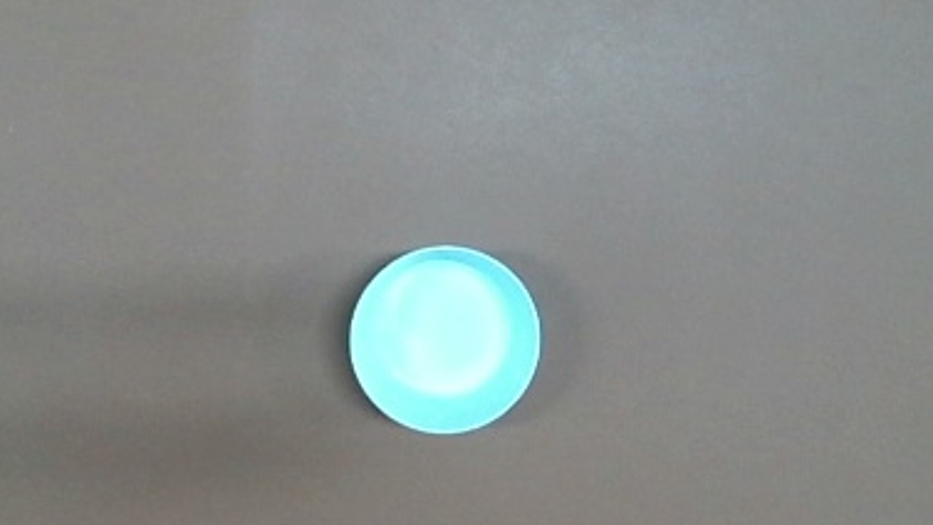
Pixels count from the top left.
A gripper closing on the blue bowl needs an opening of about 12.0 centimetres.
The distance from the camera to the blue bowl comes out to 63.2 centimetres.
